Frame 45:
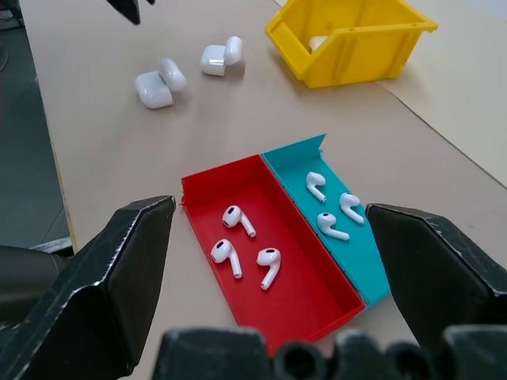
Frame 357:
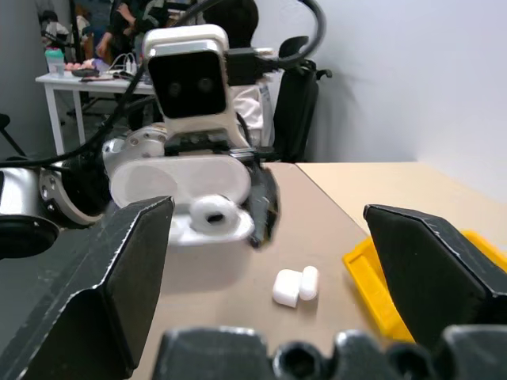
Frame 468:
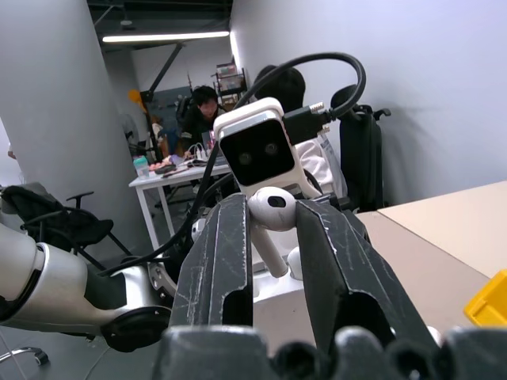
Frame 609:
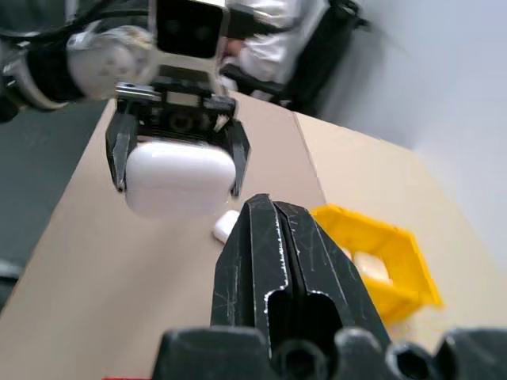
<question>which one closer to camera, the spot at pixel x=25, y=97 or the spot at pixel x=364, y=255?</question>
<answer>the spot at pixel x=25, y=97</answer>
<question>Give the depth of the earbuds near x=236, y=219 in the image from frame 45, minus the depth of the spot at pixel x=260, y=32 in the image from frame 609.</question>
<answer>51 millimetres</answer>
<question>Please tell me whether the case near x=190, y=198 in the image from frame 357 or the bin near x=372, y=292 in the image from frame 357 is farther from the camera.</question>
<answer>the bin</answer>
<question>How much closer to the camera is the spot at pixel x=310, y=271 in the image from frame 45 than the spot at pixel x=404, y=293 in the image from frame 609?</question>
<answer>102 millimetres</answer>
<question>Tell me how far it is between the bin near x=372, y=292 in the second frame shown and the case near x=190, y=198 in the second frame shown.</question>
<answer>approximately 267 millimetres</answer>
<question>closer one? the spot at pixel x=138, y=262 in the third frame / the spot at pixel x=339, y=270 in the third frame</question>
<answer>the spot at pixel x=339, y=270 in the third frame</answer>
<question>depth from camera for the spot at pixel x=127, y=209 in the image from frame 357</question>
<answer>approximately 78 millimetres</answer>
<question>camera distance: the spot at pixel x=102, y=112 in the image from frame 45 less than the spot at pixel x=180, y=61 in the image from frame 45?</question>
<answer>yes</answer>
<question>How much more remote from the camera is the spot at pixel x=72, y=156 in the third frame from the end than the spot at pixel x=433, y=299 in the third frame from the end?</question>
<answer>approximately 186 millimetres</answer>
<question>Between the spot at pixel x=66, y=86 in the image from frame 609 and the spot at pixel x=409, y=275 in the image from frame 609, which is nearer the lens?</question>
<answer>the spot at pixel x=66, y=86 in the image from frame 609</answer>
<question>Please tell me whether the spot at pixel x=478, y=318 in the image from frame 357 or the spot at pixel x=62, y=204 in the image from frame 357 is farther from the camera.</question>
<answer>the spot at pixel x=62, y=204 in the image from frame 357</answer>
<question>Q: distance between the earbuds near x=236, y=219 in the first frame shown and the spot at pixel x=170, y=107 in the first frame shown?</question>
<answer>approximately 170 millimetres</answer>
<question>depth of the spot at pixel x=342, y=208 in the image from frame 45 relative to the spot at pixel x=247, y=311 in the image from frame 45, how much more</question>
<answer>approximately 54 millimetres</answer>
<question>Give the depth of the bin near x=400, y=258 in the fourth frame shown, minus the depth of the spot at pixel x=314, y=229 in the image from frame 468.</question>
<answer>365 millimetres</answer>
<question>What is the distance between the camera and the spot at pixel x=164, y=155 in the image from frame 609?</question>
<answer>approximately 136 millimetres</answer>
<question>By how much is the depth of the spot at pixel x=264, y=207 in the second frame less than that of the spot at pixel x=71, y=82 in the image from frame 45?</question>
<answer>191 millimetres</answer>
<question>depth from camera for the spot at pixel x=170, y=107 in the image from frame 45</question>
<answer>approximately 352 millimetres</answer>
